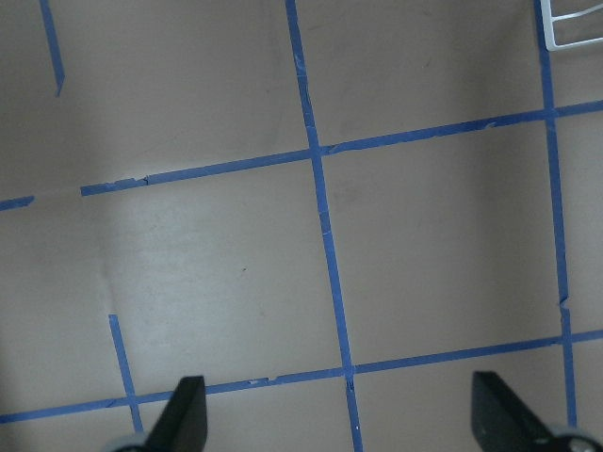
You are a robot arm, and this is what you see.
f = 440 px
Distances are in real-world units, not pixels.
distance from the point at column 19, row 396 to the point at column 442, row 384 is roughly 47.7 centimetres
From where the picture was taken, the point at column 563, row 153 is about 44.5 centimetres away.
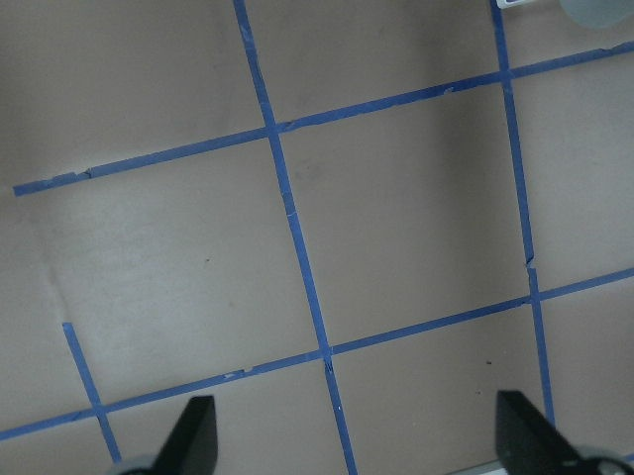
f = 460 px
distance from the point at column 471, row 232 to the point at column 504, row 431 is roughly 37.0 centimetres
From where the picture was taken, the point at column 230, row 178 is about 45.0 centimetres away.
